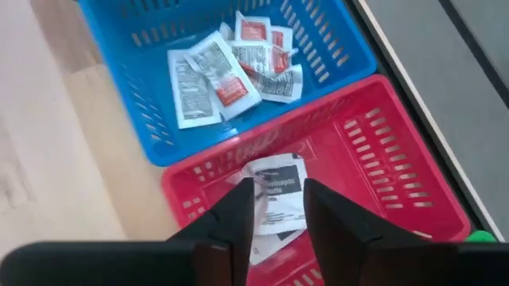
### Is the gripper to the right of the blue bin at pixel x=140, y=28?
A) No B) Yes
B) Yes

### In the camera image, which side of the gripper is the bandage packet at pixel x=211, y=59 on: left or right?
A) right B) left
B) left

